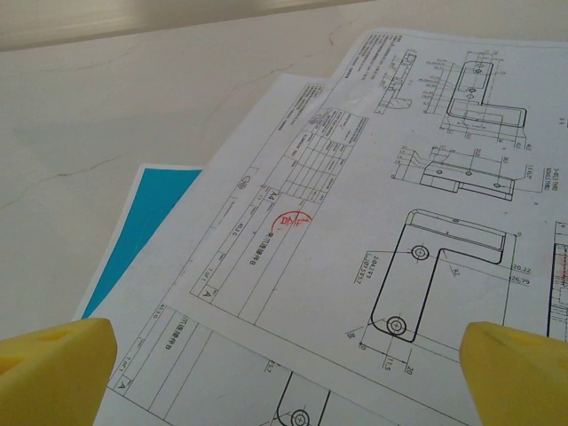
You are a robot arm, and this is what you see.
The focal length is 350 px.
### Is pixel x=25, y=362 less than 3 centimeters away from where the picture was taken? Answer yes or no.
no

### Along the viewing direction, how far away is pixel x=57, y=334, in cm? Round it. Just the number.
8

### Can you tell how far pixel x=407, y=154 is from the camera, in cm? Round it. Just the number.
21

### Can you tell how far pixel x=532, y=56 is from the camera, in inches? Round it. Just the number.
10

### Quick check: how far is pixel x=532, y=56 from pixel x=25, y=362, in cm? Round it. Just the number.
33

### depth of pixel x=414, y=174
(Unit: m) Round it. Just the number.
0.20

